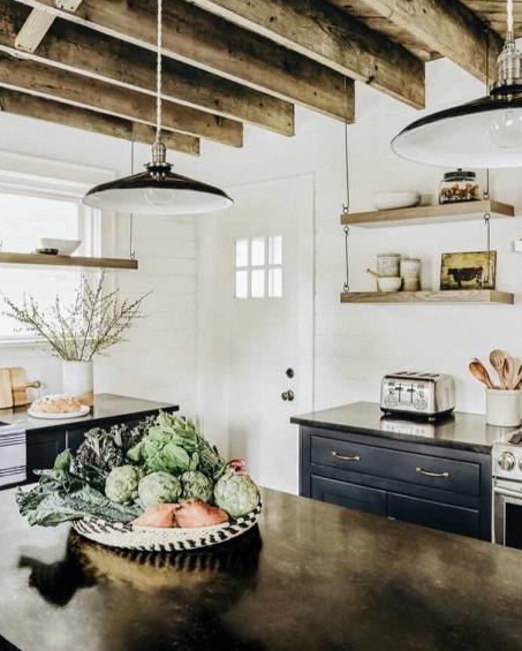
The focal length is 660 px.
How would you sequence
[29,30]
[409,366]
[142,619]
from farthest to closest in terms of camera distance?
[409,366] > [29,30] > [142,619]

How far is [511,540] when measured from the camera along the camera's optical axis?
267 cm

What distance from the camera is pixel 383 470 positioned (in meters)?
3.02

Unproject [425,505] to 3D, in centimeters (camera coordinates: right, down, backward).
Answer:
(71, 77, -289)

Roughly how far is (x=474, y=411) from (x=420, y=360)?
1.31ft

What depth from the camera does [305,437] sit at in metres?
3.30

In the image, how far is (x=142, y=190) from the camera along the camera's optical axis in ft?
6.52

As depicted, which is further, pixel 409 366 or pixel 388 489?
pixel 409 366

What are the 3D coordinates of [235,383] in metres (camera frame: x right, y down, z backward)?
(-0.18, 0.40, -4.54)

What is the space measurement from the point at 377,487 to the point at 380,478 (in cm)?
5

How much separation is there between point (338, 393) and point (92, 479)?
2.39m

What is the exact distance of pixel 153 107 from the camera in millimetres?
3701

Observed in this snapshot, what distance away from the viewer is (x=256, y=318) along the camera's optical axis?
4.40 m

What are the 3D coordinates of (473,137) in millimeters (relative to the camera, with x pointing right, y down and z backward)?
(466, -414, -1454)

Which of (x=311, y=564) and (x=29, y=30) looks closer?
(x=311, y=564)

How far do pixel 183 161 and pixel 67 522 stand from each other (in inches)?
136

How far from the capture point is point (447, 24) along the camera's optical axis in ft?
8.80

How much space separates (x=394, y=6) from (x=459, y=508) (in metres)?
1.98

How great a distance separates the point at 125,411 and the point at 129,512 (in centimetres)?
195

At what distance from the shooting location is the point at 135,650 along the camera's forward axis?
1.14m

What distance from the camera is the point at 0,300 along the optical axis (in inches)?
148

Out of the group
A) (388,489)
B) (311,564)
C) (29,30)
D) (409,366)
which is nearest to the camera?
(311,564)

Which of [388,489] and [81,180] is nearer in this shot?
[388,489]
